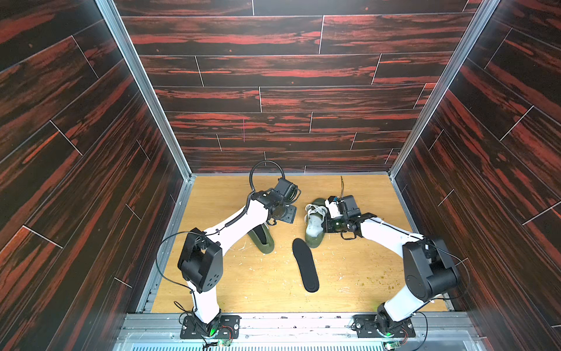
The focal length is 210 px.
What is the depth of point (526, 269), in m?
0.580
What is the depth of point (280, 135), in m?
1.044
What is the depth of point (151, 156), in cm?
92.3
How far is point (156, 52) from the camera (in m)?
0.777
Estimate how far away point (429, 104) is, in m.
0.921
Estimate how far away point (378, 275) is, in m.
0.866
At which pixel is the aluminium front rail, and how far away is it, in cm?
(143, 331), 74.1 cm
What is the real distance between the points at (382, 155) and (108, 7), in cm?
125.4
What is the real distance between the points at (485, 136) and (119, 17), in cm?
125.3
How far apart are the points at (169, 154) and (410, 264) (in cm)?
112.1
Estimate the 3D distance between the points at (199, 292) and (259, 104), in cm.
75.2
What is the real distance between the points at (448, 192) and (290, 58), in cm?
79.5
